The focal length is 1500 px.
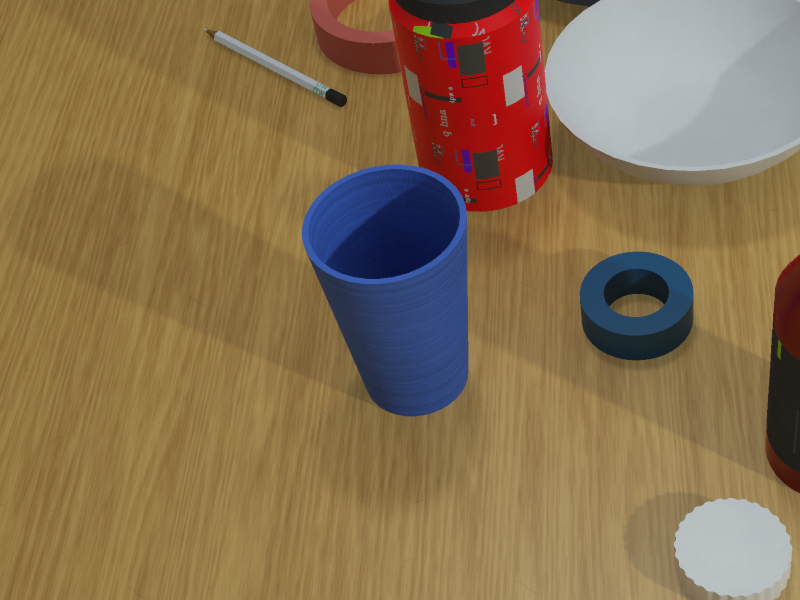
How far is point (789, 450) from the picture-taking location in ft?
2.15

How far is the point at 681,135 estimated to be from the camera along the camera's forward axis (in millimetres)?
832

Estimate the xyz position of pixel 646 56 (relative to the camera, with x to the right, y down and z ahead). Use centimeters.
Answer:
(14.2, -14.1, 86.6)

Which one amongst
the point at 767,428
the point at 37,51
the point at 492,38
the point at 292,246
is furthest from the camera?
the point at 37,51

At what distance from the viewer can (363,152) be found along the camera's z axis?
34.11 inches

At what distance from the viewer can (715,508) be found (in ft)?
2.16

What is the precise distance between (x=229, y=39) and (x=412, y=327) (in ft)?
1.12

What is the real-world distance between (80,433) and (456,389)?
0.19m

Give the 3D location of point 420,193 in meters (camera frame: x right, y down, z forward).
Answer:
(0.010, -0.050, 0.697)

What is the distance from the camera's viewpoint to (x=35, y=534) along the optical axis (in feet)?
2.36

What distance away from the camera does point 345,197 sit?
696 millimetres

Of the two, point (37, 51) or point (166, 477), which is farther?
point (37, 51)

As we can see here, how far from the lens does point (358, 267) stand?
2.370 ft

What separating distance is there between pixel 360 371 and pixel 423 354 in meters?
0.04

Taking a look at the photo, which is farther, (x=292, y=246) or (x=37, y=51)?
(x=37, y=51)

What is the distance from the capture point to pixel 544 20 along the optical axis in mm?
923

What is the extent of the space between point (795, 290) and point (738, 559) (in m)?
0.12
